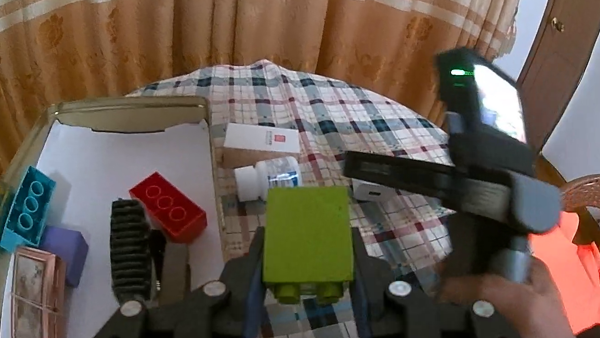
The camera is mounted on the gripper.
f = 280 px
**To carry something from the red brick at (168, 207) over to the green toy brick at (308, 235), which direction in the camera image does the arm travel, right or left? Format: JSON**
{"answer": "right"}

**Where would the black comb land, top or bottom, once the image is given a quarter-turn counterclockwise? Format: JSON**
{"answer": "bottom"}

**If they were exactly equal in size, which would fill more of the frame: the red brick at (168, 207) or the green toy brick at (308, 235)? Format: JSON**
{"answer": "the green toy brick"}

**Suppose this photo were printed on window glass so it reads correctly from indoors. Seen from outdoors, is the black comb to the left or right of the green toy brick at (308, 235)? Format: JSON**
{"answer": "right"}

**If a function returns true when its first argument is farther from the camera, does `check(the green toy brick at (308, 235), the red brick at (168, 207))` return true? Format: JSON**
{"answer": "no"}

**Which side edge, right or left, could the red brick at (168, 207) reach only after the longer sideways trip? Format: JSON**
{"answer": "right"}

